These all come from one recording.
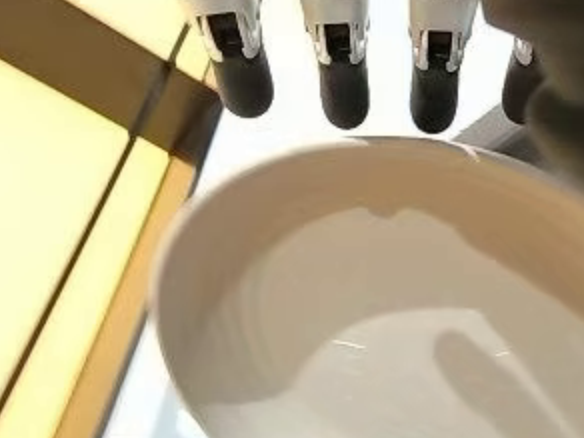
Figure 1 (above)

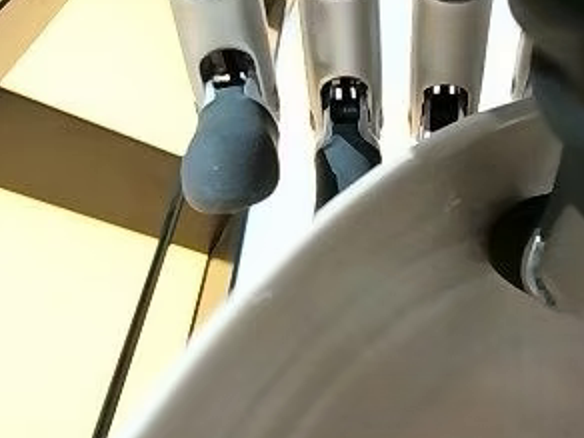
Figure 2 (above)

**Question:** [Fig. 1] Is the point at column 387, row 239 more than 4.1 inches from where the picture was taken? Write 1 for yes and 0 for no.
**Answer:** 1

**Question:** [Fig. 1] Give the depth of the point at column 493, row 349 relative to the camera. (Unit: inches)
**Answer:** 8.3 inches

